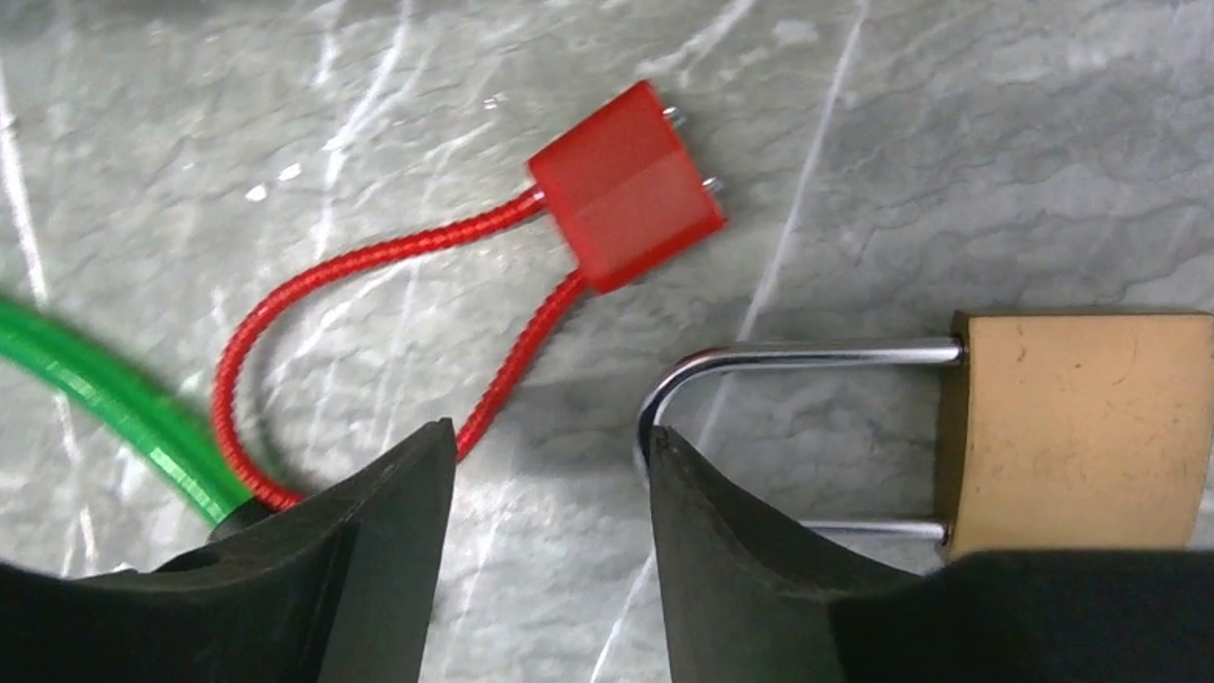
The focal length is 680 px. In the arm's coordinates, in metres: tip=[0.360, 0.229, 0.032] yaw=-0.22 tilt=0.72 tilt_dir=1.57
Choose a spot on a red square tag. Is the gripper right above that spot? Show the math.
Red square tag: pixel (627, 184)
Going straight down, the gripper lands at: (564, 416)
Offset right in the image ~ 0.018 m
Offset up in the image ~ 0.054 m
Image right, in the arm's axes = (cos(yaw), sin(yaw)) = (cos(-0.22), sin(-0.22)) = (0.976, -0.218)
Image up, in the arm's axes = (-sin(yaw), cos(yaw)) = (0.218, 0.976)
Move = offset right * image right + offset up * image up = 0.018 * (0.976, -0.218) + 0.054 * (0.218, 0.976) = (0.029, 0.049) m
Target = tip + move = (0.360, 0.229) + (0.029, 0.049) = (0.389, 0.278) m
Distance to move = sqrt(0.029**2 + 0.049**2) = 0.057 m
Lined up (within 0.02 m)? 0.057 >= 0.02, so no
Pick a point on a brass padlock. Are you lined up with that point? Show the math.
Brass padlock: pixel (1077, 433)
Going straight down, the gripper lands at: (564, 416)
Offset right in the image ~ 0.109 m
Offset up in the image ~ 0.005 m (measured in the arm's xy plane; from this camera angle, the point appears below the landing spot)
Image right, in the arm's axes = (cos(yaw), sin(yaw)) = (cos(-0.22), sin(-0.22)) = (0.976, -0.218)
Image up, in the arm's axes = (-sin(yaw), cos(yaw)) = (0.218, 0.976)
Move = offset right * image right + offset up * image up = 0.109 * (0.976, -0.218) + 0.005 * (0.218, 0.976) = (0.107, -0.019) m
Target = tip + move = (0.360, 0.229) + (0.107, -0.019) = (0.467, 0.210) m
Distance to move = sqrt(0.107**2 + (-0.019)**2) = 0.109 m
Lined up (within 0.02 m)? 0.109 >= 0.02, so no
